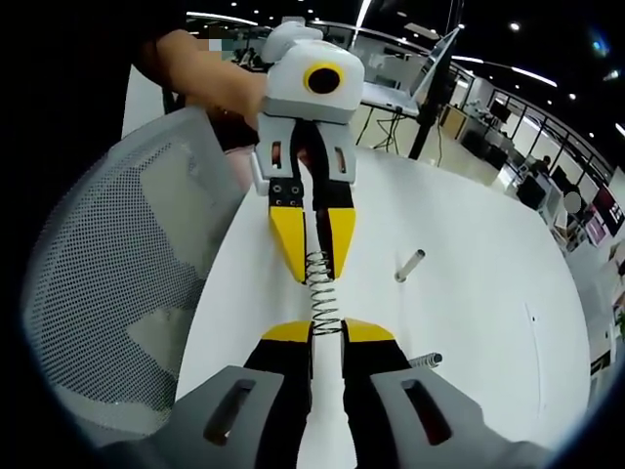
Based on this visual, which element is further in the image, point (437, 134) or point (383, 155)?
point (437, 134)

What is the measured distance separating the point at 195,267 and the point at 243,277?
73mm

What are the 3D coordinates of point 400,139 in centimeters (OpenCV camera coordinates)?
(128.8, -147.9, 296.6)

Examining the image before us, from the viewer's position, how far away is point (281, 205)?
134 mm

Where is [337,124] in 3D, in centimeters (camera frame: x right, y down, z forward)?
(1.3, -9.0, 16.0)

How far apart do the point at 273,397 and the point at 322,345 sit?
0.163 metres

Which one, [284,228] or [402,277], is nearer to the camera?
[284,228]

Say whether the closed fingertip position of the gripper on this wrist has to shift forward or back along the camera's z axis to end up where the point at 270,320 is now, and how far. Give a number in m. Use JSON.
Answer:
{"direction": "forward", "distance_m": 0.075}

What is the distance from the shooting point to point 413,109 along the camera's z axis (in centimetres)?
39.8

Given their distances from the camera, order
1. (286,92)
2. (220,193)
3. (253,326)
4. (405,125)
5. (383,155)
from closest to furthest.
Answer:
(286,92), (253,326), (220,193), (383,155), (405,125)

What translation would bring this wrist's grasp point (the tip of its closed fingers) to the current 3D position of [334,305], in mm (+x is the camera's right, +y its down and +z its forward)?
(11, 23, 98)

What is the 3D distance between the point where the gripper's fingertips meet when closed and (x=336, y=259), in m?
0.044

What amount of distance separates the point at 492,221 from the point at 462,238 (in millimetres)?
198

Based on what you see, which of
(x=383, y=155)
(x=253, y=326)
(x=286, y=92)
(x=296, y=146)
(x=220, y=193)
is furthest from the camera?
(x=383, y=155)

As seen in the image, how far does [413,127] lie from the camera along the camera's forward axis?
361.7 centimetres

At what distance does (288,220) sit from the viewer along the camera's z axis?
0.134 meters

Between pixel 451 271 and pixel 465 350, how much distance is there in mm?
132

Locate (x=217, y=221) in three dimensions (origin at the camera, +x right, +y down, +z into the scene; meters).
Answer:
(-0.152, -0.013, 0.274)

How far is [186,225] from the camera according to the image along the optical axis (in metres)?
0.222

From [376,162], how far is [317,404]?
48.8cm

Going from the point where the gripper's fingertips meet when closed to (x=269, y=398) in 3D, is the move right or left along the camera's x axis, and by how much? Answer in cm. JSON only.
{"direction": "left", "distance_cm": 1.9}

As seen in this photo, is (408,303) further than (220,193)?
No

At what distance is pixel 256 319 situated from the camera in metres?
0.198

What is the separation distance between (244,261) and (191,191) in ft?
0.381

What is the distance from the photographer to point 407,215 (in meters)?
0.356

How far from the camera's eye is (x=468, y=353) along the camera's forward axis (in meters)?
0.189

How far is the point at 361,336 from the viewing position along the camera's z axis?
0.283 feet
